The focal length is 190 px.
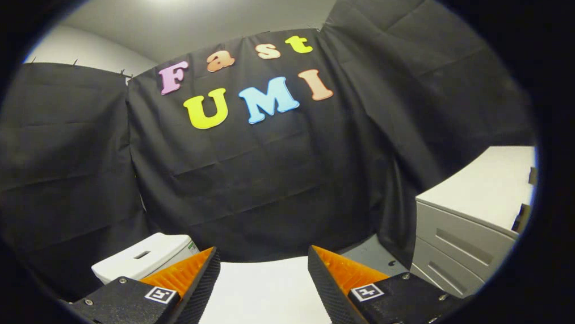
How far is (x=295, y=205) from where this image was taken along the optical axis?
1.130 m

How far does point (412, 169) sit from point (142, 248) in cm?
135.9

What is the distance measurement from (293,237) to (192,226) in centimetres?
66.9

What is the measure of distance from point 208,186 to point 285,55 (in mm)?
1239

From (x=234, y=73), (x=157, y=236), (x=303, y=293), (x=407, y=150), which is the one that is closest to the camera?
(x=303, y=293)

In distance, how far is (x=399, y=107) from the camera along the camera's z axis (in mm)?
946

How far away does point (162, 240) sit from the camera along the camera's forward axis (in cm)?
48.0

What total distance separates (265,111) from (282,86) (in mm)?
247

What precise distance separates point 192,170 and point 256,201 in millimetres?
470

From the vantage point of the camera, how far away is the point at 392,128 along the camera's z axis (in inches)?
39.85

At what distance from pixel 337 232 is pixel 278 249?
419 millimetres

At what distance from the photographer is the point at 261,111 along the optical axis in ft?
3.852

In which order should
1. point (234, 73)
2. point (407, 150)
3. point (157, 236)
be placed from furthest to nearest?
point (234, 73) → point (407, 150) → point (157, 236)

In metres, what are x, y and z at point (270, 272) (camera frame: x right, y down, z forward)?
(-0.042, 0.381, 0.468)

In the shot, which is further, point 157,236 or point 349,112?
point 349,112

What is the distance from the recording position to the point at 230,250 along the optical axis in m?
1.047

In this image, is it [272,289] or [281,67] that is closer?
[272,289]

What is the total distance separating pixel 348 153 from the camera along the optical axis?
1.204 m

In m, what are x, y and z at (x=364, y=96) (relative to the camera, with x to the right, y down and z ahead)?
(0.517, -0.496, 1.099)

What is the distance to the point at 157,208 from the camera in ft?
3.162

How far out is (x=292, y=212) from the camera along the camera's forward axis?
1123 mm

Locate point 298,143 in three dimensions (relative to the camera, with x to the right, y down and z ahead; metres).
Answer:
(0.073, -0.135, 1.177)

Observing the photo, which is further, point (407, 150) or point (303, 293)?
point (407, 150)
